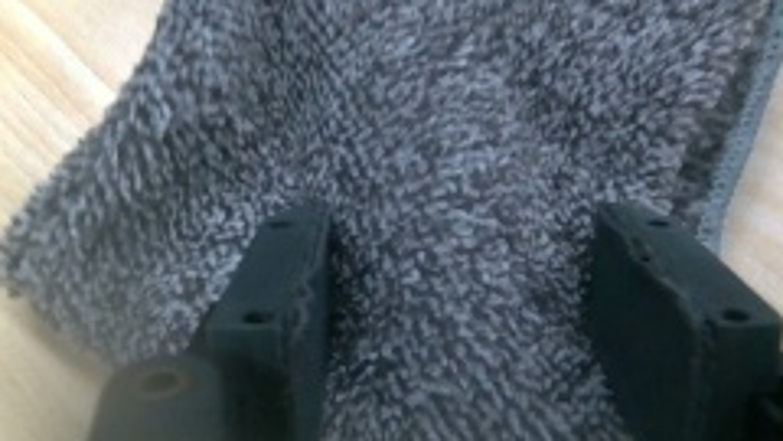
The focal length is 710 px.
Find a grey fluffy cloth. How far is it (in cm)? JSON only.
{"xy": [474, 21], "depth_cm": 11.2}
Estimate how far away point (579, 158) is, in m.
0.10
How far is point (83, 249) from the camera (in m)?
0.10
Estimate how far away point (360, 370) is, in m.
0.09
